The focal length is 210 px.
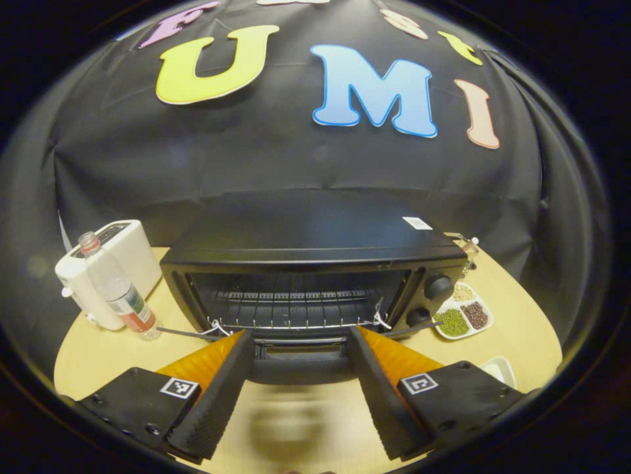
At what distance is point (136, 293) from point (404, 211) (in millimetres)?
447

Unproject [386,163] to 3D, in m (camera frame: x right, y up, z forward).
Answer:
(0.187, 0.215, 0.496)

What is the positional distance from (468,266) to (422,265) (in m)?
0.345

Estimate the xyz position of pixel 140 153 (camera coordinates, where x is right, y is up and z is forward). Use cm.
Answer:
(-46.3, 26.4, 37.9)

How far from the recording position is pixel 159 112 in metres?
0.332

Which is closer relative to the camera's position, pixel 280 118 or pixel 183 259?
pixel 183 259

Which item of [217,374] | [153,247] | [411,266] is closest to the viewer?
[217,374]

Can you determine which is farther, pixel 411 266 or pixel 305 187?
pixel 305 187

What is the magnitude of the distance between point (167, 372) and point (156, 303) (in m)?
0.384

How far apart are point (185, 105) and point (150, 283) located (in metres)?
0.495

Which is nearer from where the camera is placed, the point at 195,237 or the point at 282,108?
the point at 195,237

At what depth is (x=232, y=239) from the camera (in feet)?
0.678

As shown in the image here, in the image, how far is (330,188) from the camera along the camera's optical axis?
52.1 centimetres

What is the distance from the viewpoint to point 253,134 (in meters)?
0.424

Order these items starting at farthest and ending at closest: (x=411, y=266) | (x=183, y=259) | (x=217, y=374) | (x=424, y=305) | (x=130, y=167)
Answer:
(x=130, y=167)
(x=424, y=305)
(x=411, y=266)
(x=183, y=259)
(x=217, y=374)

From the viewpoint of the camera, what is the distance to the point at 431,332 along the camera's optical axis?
0.303m

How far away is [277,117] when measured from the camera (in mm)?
410

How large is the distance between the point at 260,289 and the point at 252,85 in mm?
508

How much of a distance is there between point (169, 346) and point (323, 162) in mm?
555

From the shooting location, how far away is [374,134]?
453mm

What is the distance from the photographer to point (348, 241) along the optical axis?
213 millimetres

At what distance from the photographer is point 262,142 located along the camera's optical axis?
43.8cm

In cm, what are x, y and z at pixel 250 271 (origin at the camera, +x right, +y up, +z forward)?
(-5.7, -3.5, 17.8)
